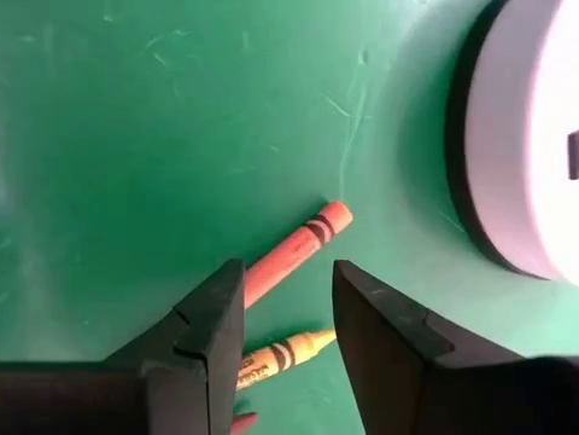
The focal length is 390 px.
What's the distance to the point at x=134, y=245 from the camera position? It's about 105 millimetres away.
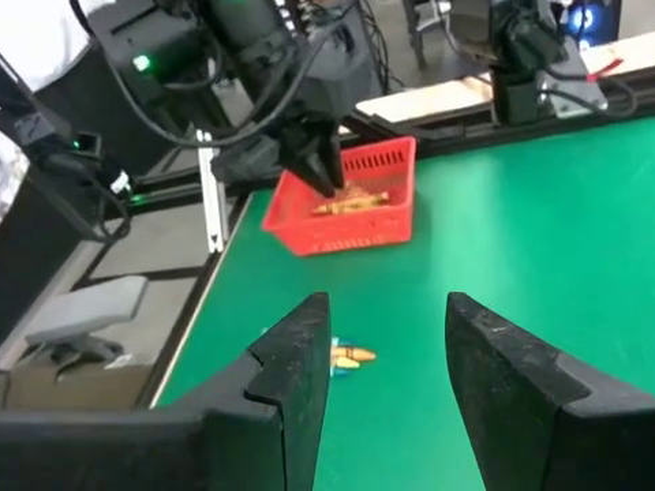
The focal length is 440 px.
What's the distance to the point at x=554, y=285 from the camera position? It's about 344 millimetres away.
